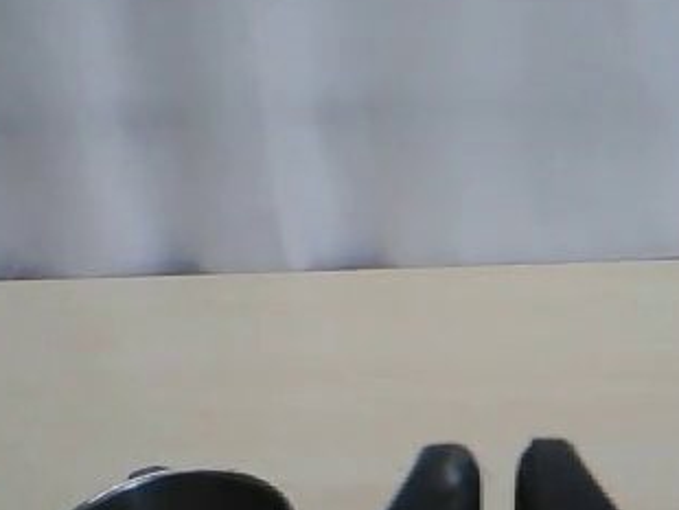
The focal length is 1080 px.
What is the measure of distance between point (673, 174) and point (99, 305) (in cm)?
39.1

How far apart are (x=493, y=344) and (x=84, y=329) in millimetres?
261

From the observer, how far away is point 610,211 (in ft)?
2.371

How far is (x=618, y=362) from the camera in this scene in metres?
0.607

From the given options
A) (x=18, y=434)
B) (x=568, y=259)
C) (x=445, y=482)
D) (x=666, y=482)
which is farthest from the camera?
(x=568, y=259)

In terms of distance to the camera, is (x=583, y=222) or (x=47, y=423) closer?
(x=47, y=423)

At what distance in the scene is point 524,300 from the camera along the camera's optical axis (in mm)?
691

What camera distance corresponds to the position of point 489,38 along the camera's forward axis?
2.231 ft

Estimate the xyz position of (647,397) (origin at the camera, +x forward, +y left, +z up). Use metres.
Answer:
(0.570, -0.166, -0.077)

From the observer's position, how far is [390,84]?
0.701m

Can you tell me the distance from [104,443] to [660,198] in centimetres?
39.0

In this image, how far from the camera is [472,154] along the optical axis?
0.716 metres

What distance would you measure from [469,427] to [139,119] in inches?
12.58

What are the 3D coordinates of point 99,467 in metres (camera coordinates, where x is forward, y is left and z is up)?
(0.557, 0.119, -0.106)

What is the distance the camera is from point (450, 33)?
68.2 cm

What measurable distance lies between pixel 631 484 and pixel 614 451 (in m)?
0.028

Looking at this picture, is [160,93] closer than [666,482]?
No

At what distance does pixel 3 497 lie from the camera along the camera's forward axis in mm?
540

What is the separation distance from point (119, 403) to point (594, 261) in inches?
13.10

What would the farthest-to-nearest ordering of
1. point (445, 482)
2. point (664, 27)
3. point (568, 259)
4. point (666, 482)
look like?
point (568, 259), point (664, 27), point (666, 482), point (445, 482)

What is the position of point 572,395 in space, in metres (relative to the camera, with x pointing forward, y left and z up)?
(0.579, -0.127, -0.077)

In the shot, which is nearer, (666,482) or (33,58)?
(666,482)

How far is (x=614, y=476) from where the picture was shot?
50.7cm
